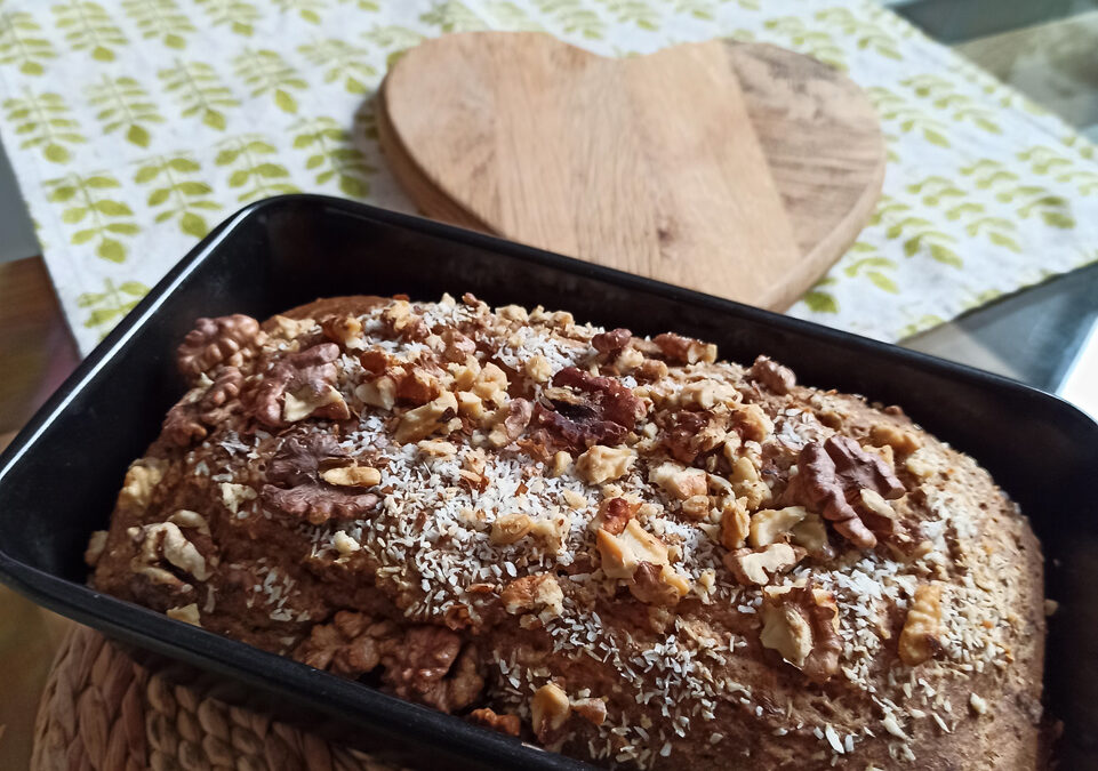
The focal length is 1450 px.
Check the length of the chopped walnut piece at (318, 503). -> 26 mm
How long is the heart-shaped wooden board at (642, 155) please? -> 187 mm
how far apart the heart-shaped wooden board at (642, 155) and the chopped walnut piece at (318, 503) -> 249 mm
